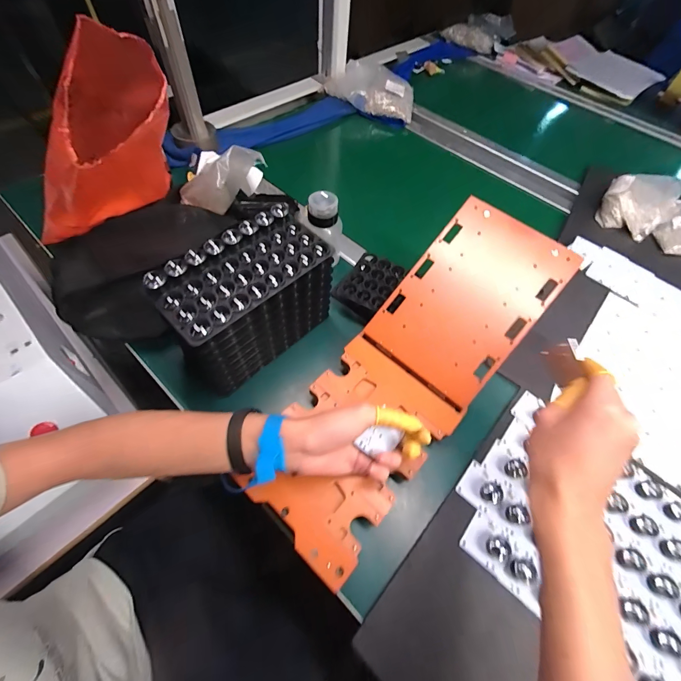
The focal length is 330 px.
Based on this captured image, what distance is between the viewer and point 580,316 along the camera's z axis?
1.735ft

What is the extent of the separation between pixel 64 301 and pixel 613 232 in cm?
94.8

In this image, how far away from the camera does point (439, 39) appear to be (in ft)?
3.465

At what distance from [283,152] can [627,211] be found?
71.8 cm

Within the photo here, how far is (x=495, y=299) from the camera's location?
0.404 meters

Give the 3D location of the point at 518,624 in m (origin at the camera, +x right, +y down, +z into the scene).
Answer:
(0.174, 0.277, 0.317)

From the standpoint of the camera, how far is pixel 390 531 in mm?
367

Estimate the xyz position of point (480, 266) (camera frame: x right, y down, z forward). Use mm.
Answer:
(180, -95, 418)

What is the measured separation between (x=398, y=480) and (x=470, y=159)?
76.1 cm

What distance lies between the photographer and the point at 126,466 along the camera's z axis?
1.110ft

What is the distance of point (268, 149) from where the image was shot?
719 millimetres

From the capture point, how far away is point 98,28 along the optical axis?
1.304ft

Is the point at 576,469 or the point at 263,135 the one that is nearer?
the point at 576,469

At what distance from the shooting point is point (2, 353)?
1.482 feet

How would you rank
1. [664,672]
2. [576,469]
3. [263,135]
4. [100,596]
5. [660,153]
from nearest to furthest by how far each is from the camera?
[576,469]
[664,672]
[100,596]
[263,135]
[660,153]

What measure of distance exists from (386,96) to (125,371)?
0.891m

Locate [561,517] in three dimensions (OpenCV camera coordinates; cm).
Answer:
(17.3, 13.9, 25.5)

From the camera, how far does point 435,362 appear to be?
41.2 centimetres

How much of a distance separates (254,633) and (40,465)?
0.364 metres

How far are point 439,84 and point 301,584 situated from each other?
1338 millimetres

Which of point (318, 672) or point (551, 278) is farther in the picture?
point (318, 672)

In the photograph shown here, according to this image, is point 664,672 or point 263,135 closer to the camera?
point 664,672

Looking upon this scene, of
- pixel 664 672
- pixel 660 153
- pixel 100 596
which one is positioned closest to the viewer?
pixel 664 672
